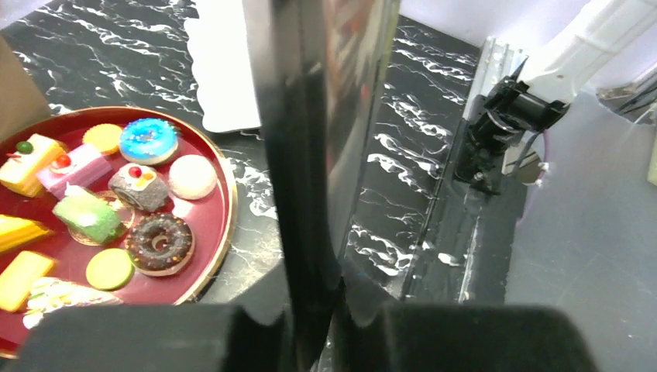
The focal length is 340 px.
1. Suppose the image is mirrored across its vertical midline. Is the blue doughnut then right or left of centre?
right
2. Which side of the blue doughnut do I put my fingers on to slide it closer to the gripper, right or left, in the camera view?
left
